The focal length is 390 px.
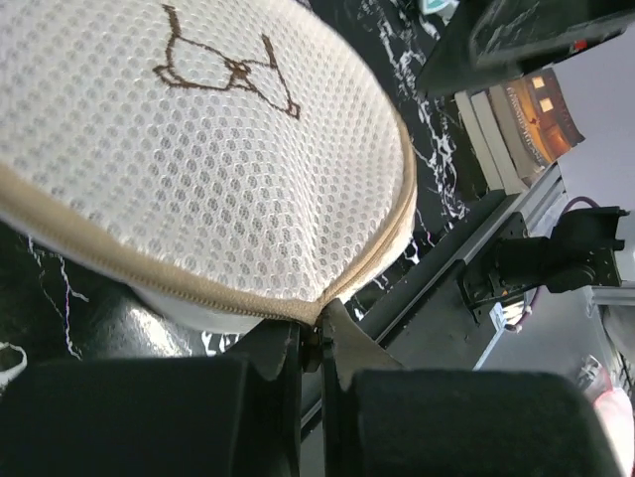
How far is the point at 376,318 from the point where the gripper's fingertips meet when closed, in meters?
0.258

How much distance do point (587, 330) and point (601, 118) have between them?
0.389 m

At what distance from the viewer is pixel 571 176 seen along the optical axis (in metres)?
0.714

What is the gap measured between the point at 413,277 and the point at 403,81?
0.227 m

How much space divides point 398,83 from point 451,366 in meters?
0.333

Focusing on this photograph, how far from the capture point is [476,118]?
52.0 cm

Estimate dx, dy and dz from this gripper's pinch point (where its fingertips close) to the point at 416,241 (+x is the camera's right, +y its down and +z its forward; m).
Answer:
(0.112, -0.019, 0.288)

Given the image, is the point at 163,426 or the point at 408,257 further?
the point at 408,257

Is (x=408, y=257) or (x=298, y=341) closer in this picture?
(x=298, y=341)

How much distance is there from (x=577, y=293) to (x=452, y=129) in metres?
0.448

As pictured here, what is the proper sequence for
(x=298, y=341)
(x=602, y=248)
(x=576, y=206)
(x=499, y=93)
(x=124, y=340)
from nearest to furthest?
(x=298, y=341) → (x=124, y=340) → (x=602, y=248) → (x=499, y=93) → (x=576, y=206)

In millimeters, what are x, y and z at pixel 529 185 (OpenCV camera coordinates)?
(286, -77, 522)

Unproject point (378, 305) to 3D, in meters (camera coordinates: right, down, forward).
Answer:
(0.061, 0.064, 0.394)

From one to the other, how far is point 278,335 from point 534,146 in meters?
0.534

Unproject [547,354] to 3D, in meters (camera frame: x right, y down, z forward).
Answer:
(0.366, 0.180, 0.614)

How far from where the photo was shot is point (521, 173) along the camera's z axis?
51.3 cm

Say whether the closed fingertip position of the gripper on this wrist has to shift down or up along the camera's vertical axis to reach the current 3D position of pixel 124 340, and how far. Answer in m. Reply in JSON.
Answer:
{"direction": "down", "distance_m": 0.044}

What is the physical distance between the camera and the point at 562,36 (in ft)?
0.593

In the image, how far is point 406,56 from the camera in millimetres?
458

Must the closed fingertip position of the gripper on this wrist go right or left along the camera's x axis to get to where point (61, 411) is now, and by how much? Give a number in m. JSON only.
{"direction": "left", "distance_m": 0.019}

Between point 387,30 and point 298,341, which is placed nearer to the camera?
point 298,341

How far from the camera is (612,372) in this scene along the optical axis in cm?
79.5

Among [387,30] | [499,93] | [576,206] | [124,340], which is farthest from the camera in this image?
[576,206]

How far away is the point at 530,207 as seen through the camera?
0.626 m

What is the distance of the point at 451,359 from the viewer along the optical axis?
453 millimetres

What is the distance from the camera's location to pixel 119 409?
0.103 ft
